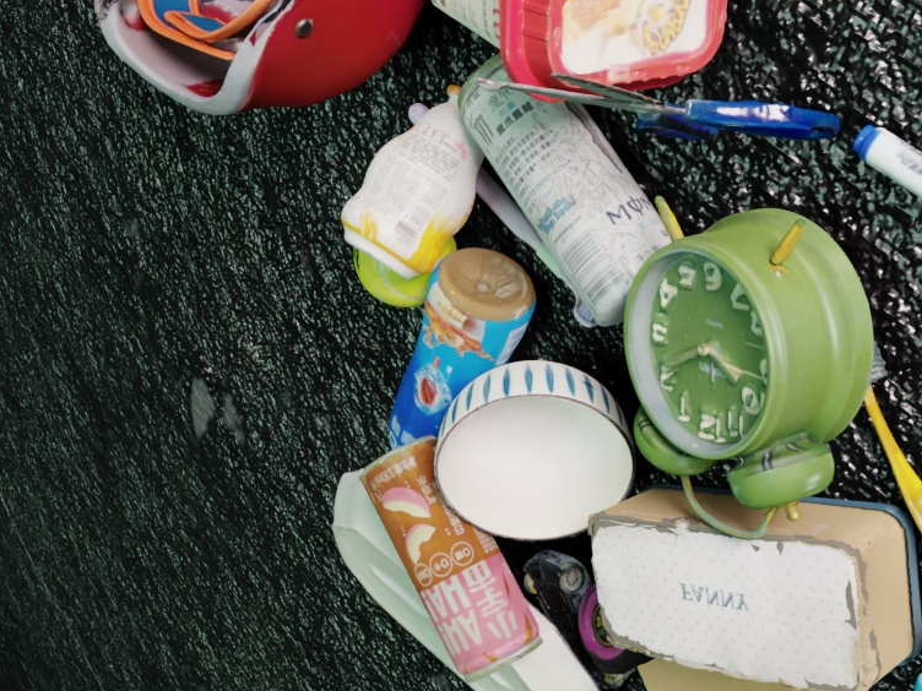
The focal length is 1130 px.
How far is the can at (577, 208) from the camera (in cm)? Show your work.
Opposite edges: (474, 71), (622, 320)
Real span ≈ 15.3 cm
Span in the image = √((622 − 474)² + (320 − 71)²) = 290 px
Depth = focal length × real span / span in the image = 1130 × 15.3 / 290 = 59.6 cm
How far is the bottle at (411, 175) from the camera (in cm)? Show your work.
Opposite edges: (457, 98), (363, 252)
Real span ≈ 10.4 cm
Span in the image = √((457 − 363)² + (252 − 98)²) = 180 px
Depth = focal length × real span / span in the image = 1130 × 10.4 / 180 = 65.3 cm
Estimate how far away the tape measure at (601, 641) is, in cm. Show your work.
Opposite edges: (580, 597), (636, 669)
Real span ≈ 5.7 cm
Span in the image = √((636 − 580)² + (669 − 597)²) = 91 px
Depth = focal length × real span / span in the image = 1130 × 5.7 / 91 = 70.8 cm
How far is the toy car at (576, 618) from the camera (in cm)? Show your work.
Opposite edges: (536, 553), (629, 676)
Real span ≈ 10.2 cm
Span in the image = √((629 − 536)² + (676 − 553)²) = 154 px
Depth = focal length × real span / span in the image = 1130 × 10.2 / 154 = 74.8 cm
